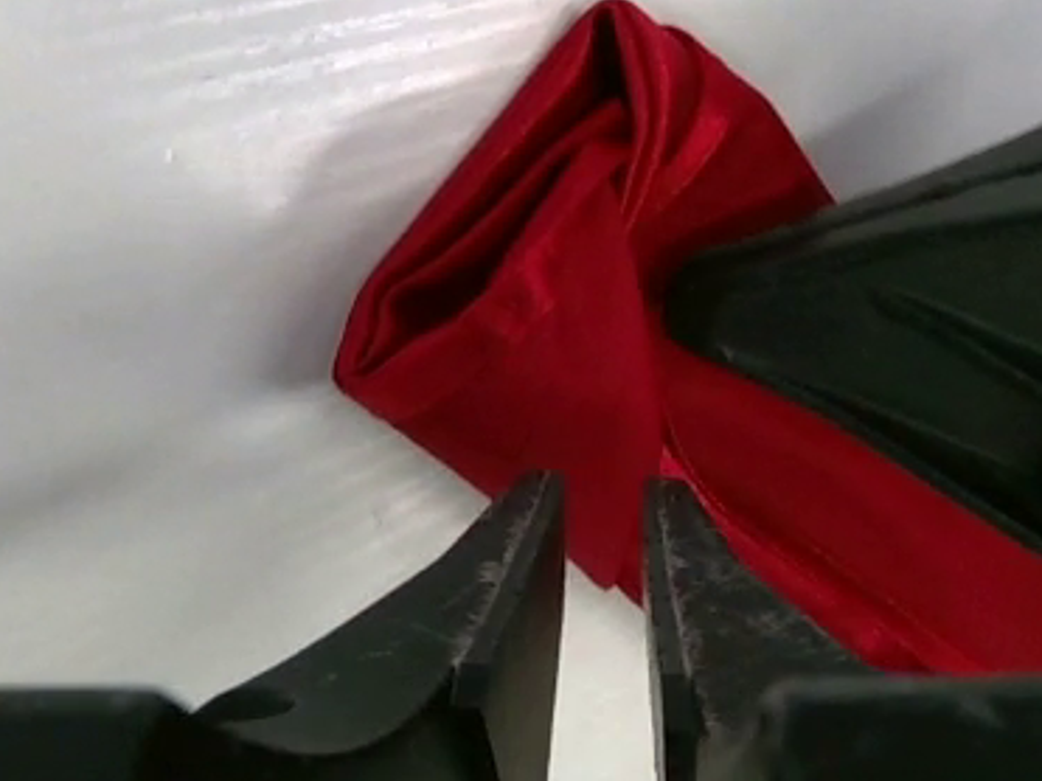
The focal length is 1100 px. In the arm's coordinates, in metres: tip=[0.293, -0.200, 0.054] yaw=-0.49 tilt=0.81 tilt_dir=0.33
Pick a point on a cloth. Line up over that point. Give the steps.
Cloth: pixel (504, 335)
Where the gripper would land: (492, 422)
Offset right in the picture ≈ 0.000 m
Offset up in the picture ≈ 0.016 m
Picture right, in the arm's axes = (cos(yaw), sin(yaw)) = (cos(-0.49), sin(-0.49)) = (0.882, -0.471)
Picture up, in the arm's axes = (-sin(yaw), cos(yaw)) = (0.471, 0.882)
Move = offset right × picture right + offset up × picture up = 0.000 × (0.882, -0.471) + 0.016 × (0.471, 0.882) = (0.008, 0.014) m
New position = tip + move = (0.293, -0.200) + (0.008, 0.014) = (0.301, -0.186) m
Length of the move = √(0.008² + 0.014²) = 0.016 m
Lined up before the move (within 0.02 m)? 0.016 < 0.02, so yes
